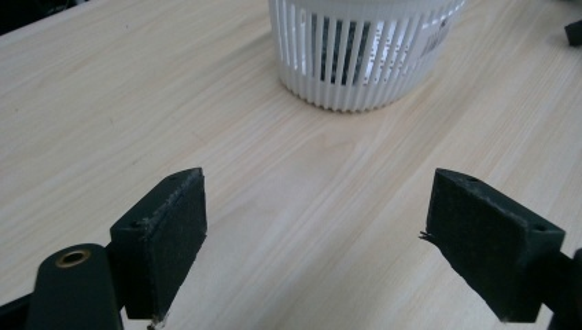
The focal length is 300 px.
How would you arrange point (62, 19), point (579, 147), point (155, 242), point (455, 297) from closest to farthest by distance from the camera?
point (155, 242)
point (455, 297)
point (579, 147)
point (62, 19)

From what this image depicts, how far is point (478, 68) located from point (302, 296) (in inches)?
10.22

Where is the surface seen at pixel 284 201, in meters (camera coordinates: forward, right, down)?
(0.202, -0.004, 0.024)

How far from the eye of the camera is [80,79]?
27.6 centimetres

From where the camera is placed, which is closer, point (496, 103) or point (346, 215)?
point (346, 215)

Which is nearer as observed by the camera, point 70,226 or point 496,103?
point 70,226

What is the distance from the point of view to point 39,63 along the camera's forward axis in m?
0.29

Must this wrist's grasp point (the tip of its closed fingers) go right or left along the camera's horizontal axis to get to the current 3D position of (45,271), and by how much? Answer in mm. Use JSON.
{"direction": "left", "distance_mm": 57}

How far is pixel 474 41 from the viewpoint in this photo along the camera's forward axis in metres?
0.30

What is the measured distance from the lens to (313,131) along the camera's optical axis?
0.24 m

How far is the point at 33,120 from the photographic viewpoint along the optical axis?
247mm

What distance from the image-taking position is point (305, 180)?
211mm

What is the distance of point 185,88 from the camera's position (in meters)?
0.27

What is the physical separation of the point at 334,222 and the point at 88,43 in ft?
1.02

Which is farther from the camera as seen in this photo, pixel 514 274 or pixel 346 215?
pixel 346 215

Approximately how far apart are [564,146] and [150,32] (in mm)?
391

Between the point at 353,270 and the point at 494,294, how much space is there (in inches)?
4.25

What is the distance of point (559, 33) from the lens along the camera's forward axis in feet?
1.00

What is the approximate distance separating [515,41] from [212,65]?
303 mm

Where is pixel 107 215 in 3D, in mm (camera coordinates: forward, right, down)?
(197, -122, 33)

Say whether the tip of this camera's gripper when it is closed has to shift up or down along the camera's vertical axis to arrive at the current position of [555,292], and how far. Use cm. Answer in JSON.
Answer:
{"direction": "down", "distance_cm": 2.0}

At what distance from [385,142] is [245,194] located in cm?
11.3

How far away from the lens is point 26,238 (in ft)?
0.62

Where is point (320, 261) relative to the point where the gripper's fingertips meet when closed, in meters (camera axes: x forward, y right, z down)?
(0.065, 0.008, 0.051)

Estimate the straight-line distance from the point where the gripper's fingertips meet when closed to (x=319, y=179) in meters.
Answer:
0.10

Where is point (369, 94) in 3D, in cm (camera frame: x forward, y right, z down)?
(22.3, 5.9, -5.3)

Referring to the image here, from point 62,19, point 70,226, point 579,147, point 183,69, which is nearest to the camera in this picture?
point 70,226
